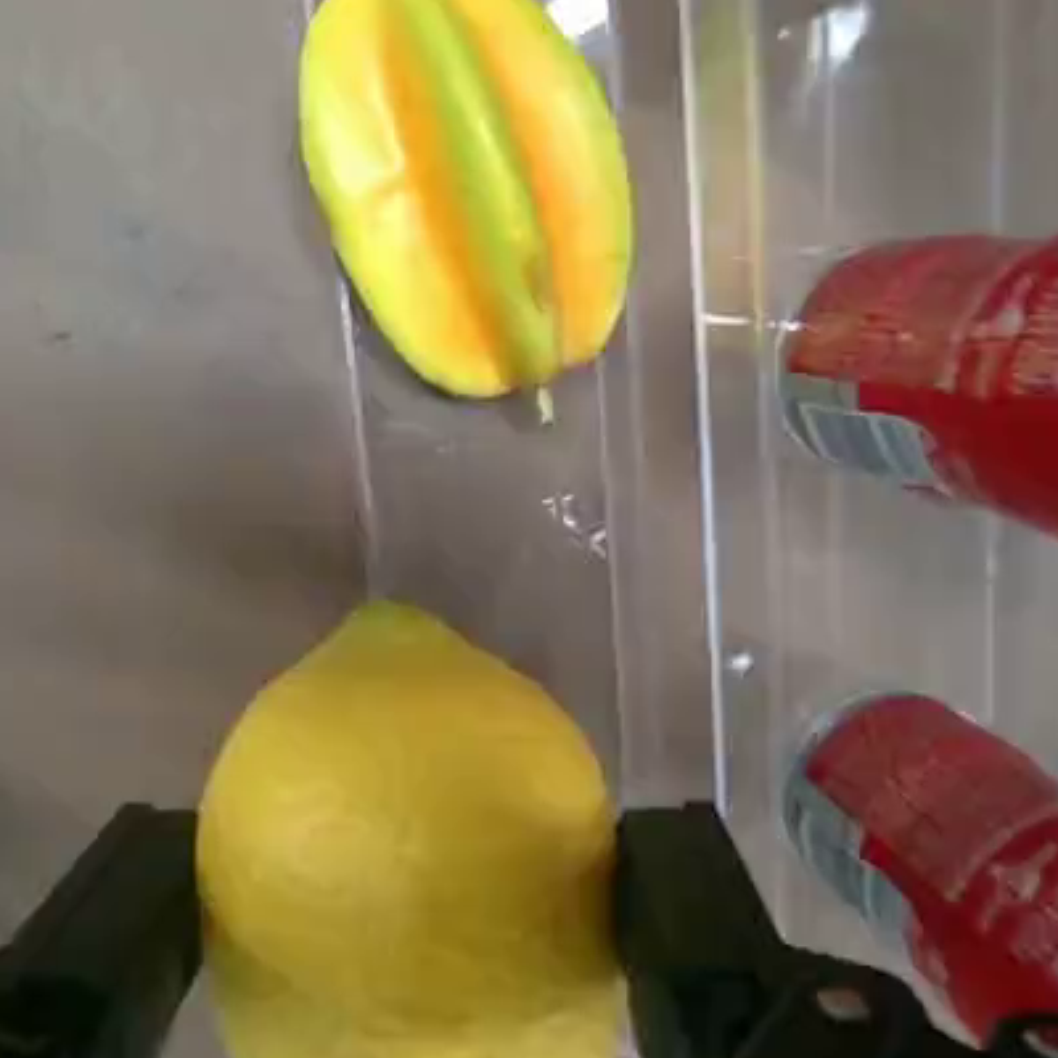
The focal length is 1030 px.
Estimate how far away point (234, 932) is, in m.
0.121
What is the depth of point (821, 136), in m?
0.293
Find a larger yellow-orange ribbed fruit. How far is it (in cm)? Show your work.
Pixel: (466, 165)
Opposite edges: (325, 220), (608, 109)
Span in the image = sqrt((608 - 325)^2 + (220 - 109)^2) = 304 px
Actual span: about 7.0 cm
Depth = focal length * actual span / span in the image = 1030 * 7.0 / 304 = 23.7 cm
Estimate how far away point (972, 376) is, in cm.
16.0
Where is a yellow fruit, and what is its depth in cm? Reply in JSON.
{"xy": [408, 882], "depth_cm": 11.7}
